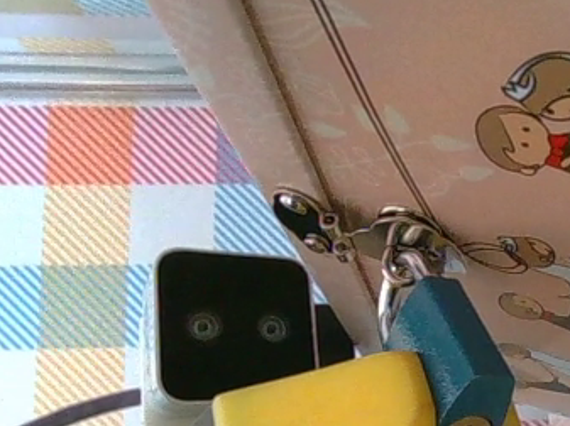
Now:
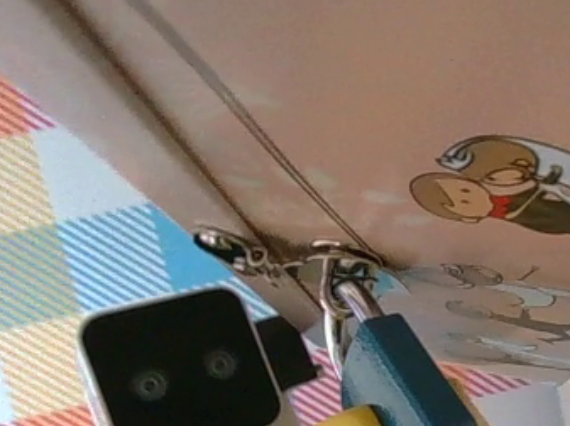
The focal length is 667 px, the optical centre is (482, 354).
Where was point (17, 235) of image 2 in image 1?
[90, 269]
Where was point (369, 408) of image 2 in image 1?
moved
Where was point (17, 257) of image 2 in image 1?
[84, 287]
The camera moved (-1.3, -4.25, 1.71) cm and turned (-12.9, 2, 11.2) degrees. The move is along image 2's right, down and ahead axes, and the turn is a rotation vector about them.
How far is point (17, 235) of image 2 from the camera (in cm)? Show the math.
Same point in image 1: (90, 269)
Lens distortion: too large to triangulate
Depth by eye ≈ 62.5 cm
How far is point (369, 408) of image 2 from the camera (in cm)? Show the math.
Same point in image 1: it moved, so can't triangulate
Depth by eye ≈ 10.1 cm
